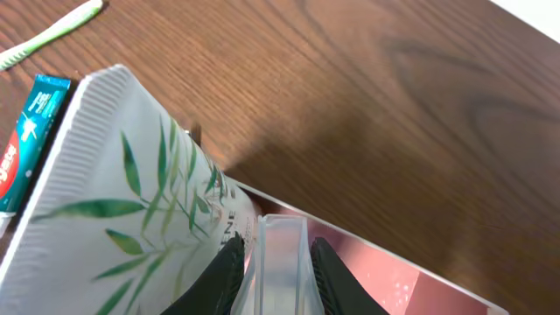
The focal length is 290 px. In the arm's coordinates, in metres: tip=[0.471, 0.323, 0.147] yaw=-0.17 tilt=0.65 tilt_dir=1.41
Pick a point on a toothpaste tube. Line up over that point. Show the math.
Toothpaste tube: pixel (22, 153)
Going straight down, the gripper lands at: (279, 235)
Offset right in the image ≈ -0.216 m
Offset up in the image ≈ 0.065 m
Image right, in the arm's axes = (cos(yaw), sin(yaw)) = (cos(-0.17), sin(-0.17)) = (0.986, -0.169)
Image up, in the arm's axes = (-sin(yaw), cos(yaw)) = (0.169, 0.986)
Move = offset right × image right + offset up × image up = -0.216 × (0.986, -0.169) + 0.065 × (0.169, 0.986) = (-0.202, 0.101) m
Goal = tip + move = (0.471, 0.323) + (-0.202, 0.101) = (0.269, 0.424) m
Length of the move = √((-0.202)² + 0.101²) = 0.226 m
Lined up to begin with (within 0.02 m)? 0.226 ≥ 0.02, so no
